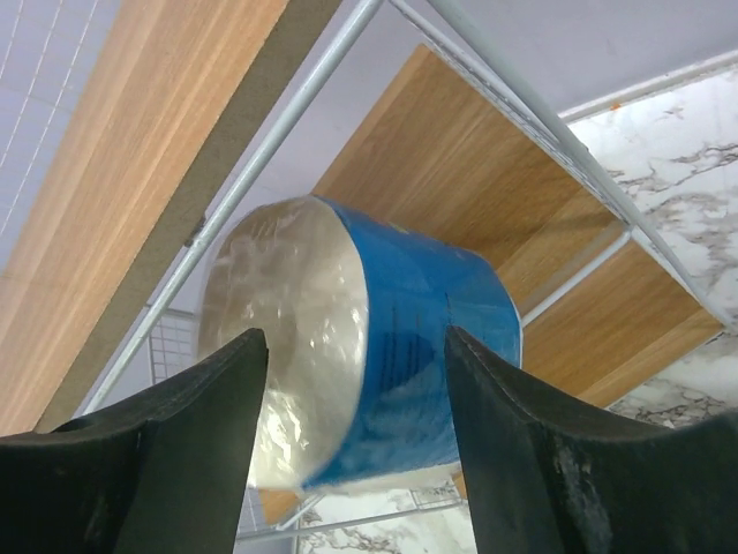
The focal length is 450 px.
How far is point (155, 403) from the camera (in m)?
0.087
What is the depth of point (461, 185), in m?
0.250
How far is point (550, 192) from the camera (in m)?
0.211
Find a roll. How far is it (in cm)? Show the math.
Position in the image: (381, 357)
Opposite edges: (299, 495), (397, 230)
Span in pixels = √((397 − 299)² + (495 − 230)²) = 283 px
Real span ≈ 9.4 cm
Depth = focal length × real span ÷ span in pixels = 450 × 9.4 ÷ 283 = 14.9 cm
